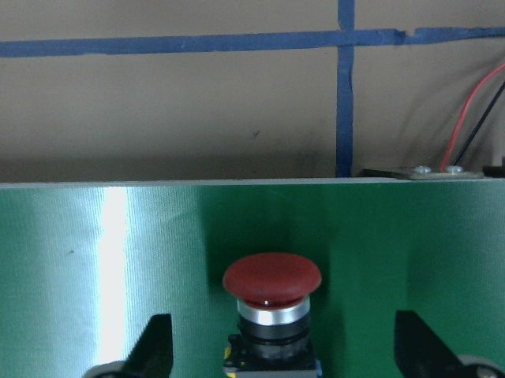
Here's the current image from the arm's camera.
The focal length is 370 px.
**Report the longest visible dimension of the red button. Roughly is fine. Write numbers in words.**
four centimetres

